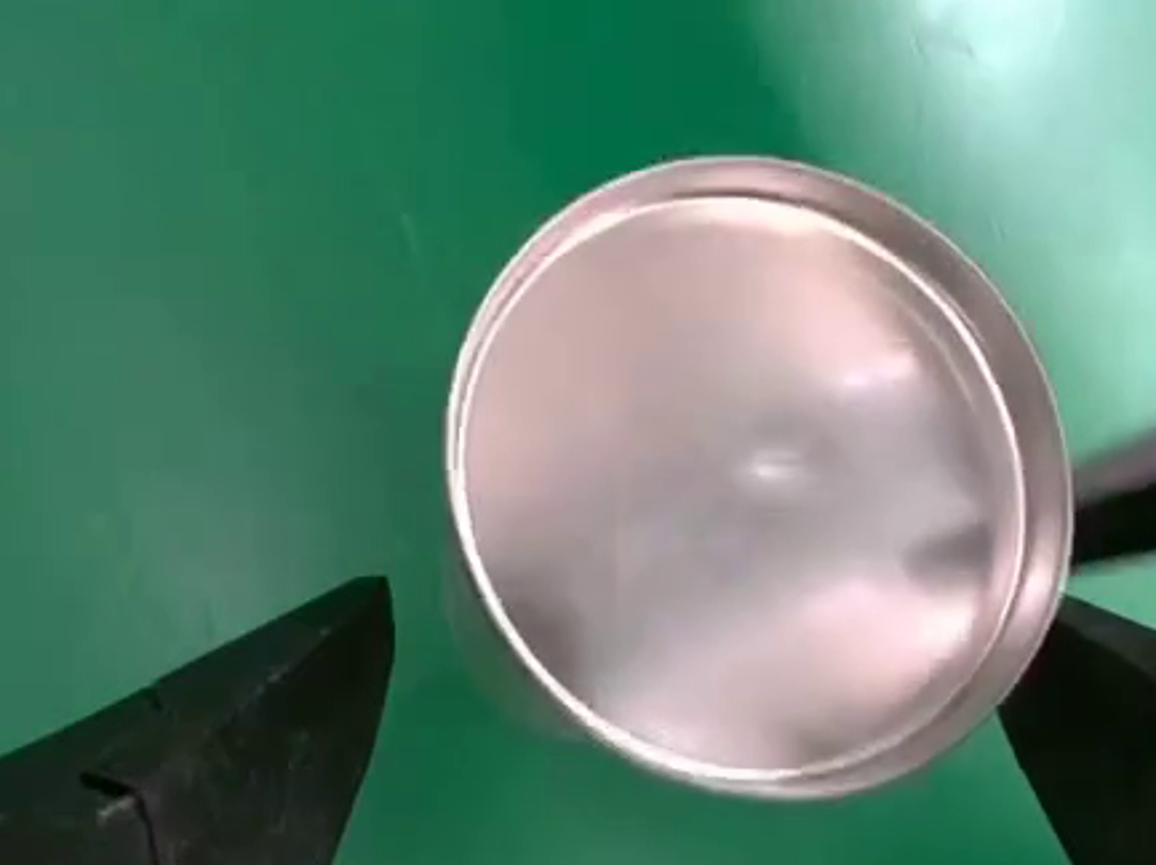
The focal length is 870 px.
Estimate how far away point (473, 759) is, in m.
0.169
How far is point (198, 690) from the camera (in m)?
0.074
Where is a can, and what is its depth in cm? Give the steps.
Location: (756, 588)
Edges: (758, 158), (758, 796)
Span in the image = 796 - 158 = 638 px
Physical span ≈ 6.5 cm
Depth = focal length × physical span / span in the image = 870 × 6.5 / 638 = 8.9 cm
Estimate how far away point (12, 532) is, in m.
0.164
